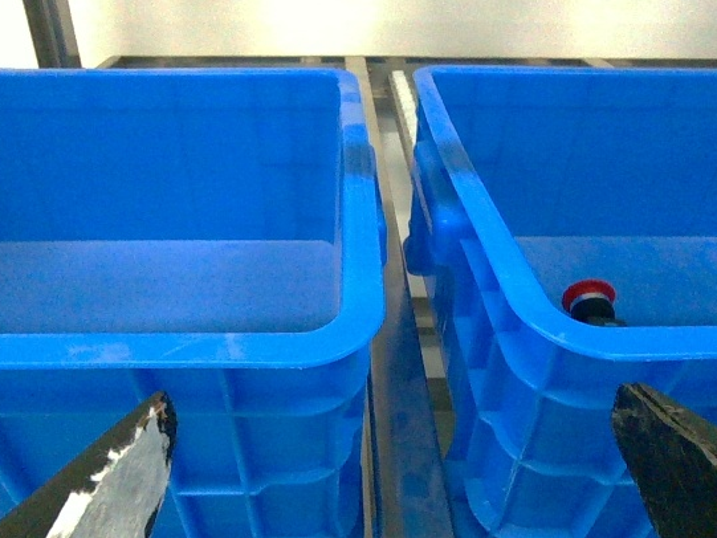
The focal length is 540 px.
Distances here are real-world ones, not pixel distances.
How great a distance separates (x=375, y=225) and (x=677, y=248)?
1.337 feet

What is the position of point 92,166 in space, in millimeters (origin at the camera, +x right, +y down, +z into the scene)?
(-220, -85, 445)

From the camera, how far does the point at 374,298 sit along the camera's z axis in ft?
0.599

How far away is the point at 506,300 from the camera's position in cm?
18.3

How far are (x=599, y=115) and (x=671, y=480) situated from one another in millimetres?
418

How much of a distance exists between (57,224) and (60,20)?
1.717 ft

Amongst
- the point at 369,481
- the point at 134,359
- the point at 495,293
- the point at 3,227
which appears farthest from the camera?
the point at 3,227

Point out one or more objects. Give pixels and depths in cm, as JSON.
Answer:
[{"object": "red button", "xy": [590, 300], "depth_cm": 39.9}, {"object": "blue box", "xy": [551, 341], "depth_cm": 16.8}]

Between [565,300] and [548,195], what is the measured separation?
0.385 feet

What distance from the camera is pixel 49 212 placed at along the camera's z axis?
1.539 feet

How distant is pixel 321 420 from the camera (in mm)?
185

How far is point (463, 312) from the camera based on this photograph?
0.903 ft

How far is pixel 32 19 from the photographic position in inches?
31.74

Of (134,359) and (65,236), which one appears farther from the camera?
(65,236)

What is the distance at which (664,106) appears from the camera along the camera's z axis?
1.454ft

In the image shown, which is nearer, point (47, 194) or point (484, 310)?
point (484, 310)

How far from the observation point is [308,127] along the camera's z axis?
42.4 cm

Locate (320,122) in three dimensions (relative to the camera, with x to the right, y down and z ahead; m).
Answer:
(-0.030, -0.113, 0.421)
